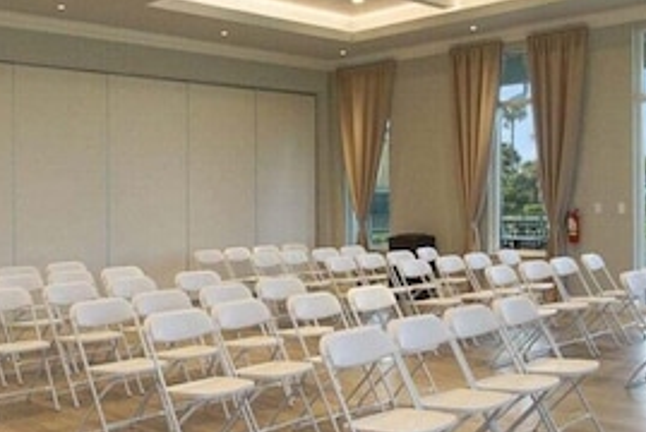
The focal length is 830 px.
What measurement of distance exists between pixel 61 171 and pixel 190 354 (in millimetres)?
4761

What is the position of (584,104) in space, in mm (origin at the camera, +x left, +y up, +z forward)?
(-2911, 1253, 9288)

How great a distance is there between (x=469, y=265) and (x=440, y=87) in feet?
11.5

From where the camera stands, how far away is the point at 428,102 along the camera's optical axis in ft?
35.4

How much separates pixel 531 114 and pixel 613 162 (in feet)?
3.86

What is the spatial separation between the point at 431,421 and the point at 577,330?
16.7 feet

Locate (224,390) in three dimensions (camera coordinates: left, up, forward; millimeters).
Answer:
(479, -838, 4030)

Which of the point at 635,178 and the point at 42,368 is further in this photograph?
the point at 635,178

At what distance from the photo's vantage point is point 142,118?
31.4ft

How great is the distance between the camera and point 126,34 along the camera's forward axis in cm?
927

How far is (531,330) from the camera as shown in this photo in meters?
7.52

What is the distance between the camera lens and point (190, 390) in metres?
4.03

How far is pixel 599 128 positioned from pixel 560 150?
467 mm

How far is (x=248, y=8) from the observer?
9.16 m

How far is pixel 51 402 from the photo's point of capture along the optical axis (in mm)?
5588

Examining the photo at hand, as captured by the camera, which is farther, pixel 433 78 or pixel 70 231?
pixel 433 78

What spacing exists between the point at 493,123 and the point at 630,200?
1.85 m

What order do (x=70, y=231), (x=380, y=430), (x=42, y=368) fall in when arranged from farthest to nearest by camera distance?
1. (x=70, y=231)
2. (x=42, y=368)
3. (x=380, y=430)

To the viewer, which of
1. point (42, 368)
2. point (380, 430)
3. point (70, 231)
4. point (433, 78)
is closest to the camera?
point (380, 430)

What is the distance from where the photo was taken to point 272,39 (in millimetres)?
10004

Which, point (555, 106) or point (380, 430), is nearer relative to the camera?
point (380, 430)

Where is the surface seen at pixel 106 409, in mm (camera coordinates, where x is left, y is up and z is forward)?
(1398, -1243, 5359)

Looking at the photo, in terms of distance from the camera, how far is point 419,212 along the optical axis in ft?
36.1
